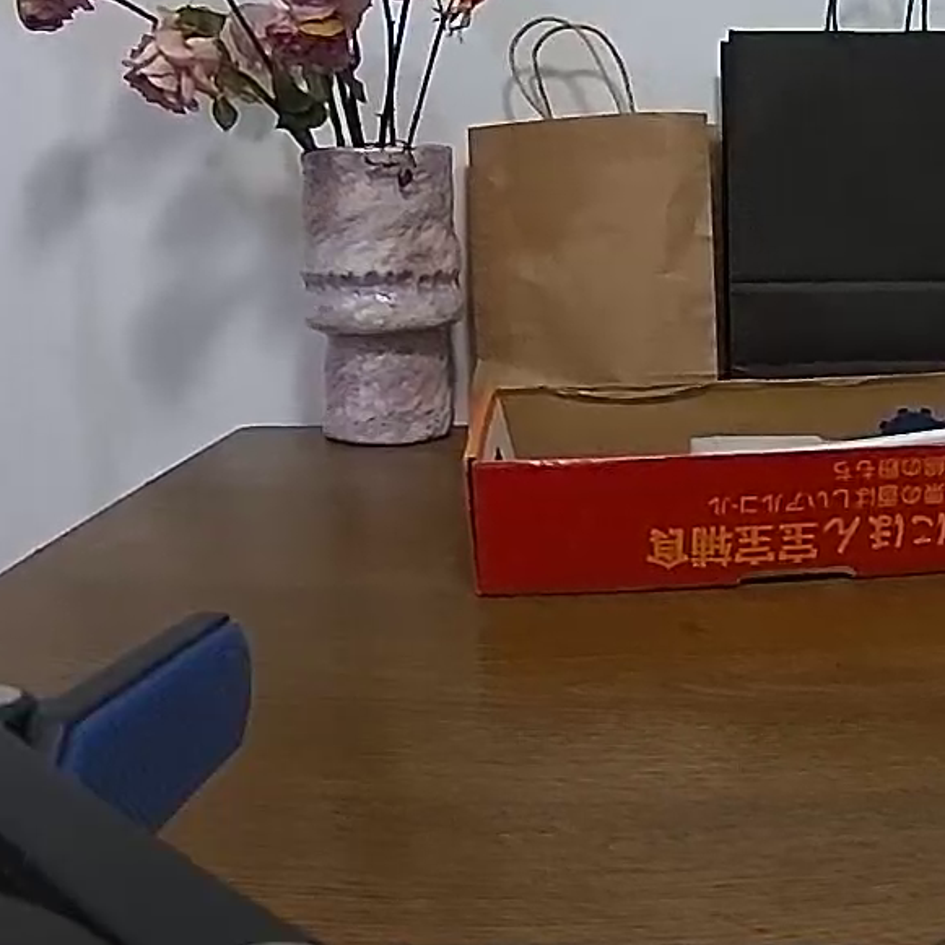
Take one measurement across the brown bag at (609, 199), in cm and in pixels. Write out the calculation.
Actual size ≈ 21.2 cm
Opposite edges: (466, 204), (712, 197)
Size in pixels = √((712 - 466)² + (204 - 197)²) = 246 px
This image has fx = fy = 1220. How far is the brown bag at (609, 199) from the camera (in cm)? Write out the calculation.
Distance from the camera = focal length · actual size / size in pixels = 1220 · 21.2 / 246 = 105.1 cm
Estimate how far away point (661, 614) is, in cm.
57.3
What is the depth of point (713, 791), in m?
0.398
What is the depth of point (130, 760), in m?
0.108
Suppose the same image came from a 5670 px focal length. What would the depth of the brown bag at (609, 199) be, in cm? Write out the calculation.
Distance from the camera = focal length · actual size / size in pixels = 5670 · 21.2 / 246 = 488.6 cm
